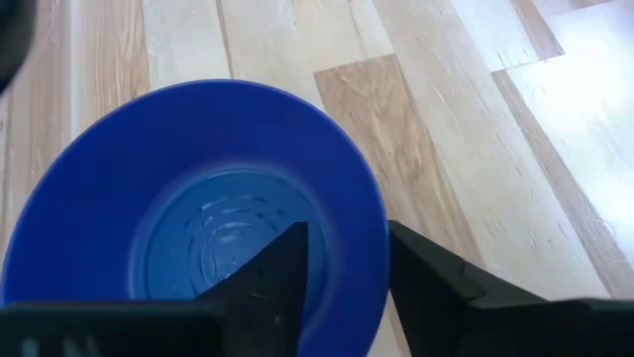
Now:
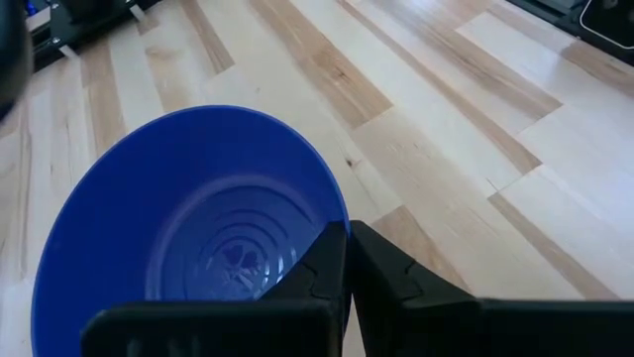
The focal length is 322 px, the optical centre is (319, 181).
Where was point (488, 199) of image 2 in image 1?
[492, 74]
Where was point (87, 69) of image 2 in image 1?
out of view
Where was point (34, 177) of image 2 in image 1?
out of view
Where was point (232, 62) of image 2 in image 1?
out of view
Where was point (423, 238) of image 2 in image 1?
[405, 93]
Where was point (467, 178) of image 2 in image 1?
[476, 45]
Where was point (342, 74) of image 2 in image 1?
out of view
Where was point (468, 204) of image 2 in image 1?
[467, 72]
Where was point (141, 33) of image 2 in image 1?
out of view
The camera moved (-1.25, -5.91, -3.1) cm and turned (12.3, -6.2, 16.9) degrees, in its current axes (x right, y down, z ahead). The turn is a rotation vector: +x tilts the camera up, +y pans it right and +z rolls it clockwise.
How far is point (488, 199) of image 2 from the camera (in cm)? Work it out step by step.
Match in image 1: (492, 74)
Lens distortion: small
Corrected for the turn = (492, 74) rotated by (-12.3, 6.2, -16.9) degrees = (497, 92)
Parallax in y = 92 - 199 = -107 px
Pixels from centre = 92 - 181 = -89 px
Depth = (focal length * move down - pixels from centre * move ahead) / parallax = (322 * (-5.91) - (-89) * (-3.1)) / (-107) = (-1903.02 - 275.9) / (-107) = -2178.92 / (-107) = 20.4 cm
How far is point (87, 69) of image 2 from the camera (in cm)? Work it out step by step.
Match in image 1: out of view, so can't triangulate
Depth: about 41.1 cm
